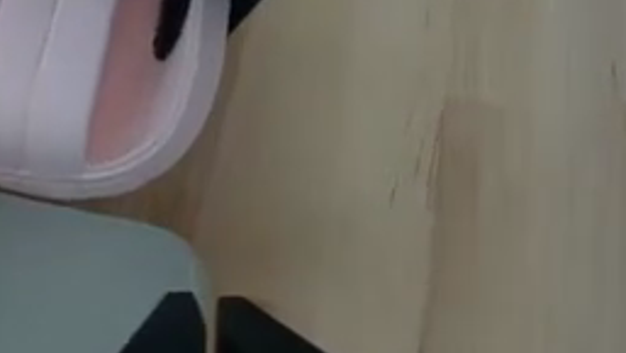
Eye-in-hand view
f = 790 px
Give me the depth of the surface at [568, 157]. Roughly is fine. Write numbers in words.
forty-five centimetres

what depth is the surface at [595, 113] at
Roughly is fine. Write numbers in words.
forty-seven centimetres

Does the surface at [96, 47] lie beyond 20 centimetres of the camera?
yes

